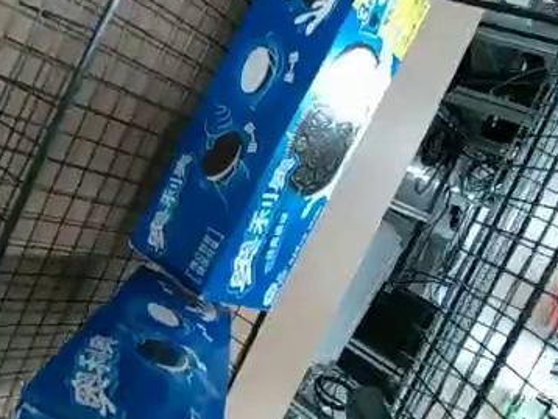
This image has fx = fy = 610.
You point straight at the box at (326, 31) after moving 0.058m right and 0.107m up.
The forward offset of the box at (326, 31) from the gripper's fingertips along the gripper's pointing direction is 0.117m.
